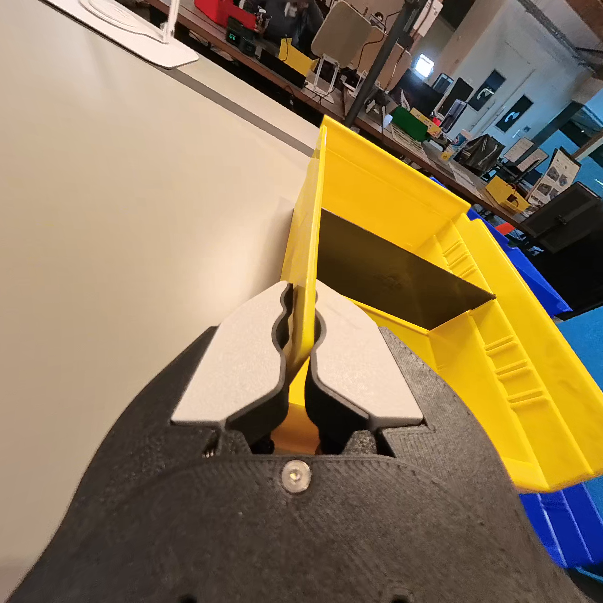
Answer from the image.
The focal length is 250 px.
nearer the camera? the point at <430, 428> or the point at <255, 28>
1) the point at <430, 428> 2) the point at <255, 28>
1)
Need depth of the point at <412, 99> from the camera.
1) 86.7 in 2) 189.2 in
1)
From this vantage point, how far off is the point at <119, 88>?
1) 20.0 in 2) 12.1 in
2)
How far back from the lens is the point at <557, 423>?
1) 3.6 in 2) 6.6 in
2)
